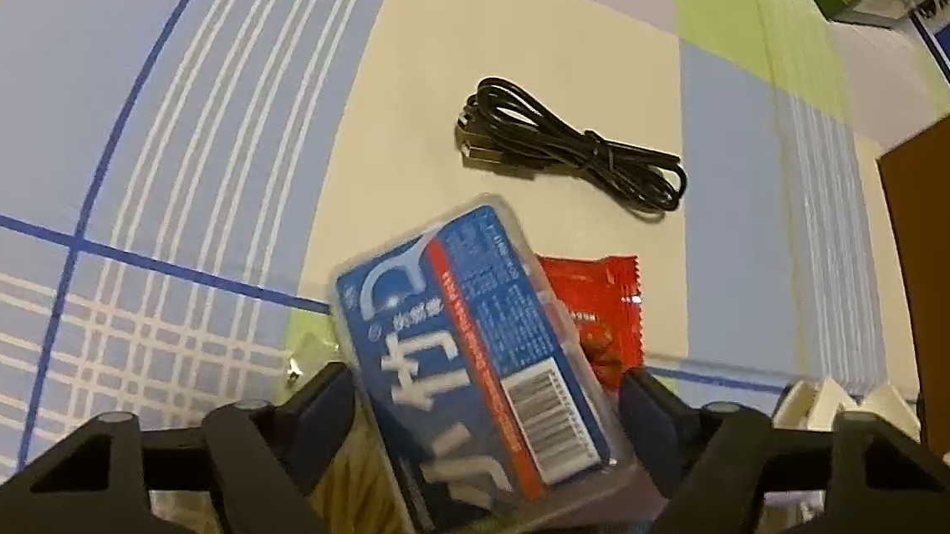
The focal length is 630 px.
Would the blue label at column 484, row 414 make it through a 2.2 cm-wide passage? no
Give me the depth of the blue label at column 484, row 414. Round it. approx. 13 cm
